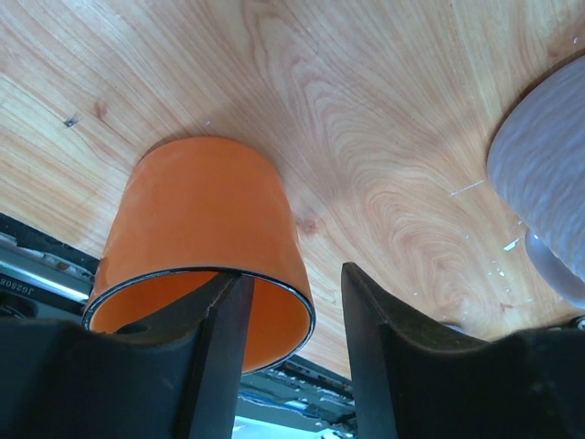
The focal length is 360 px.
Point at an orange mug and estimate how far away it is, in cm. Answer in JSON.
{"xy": [204, 210], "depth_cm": 13.6}
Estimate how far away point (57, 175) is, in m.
0.18
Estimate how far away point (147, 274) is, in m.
0.12
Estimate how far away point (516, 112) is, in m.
0.18
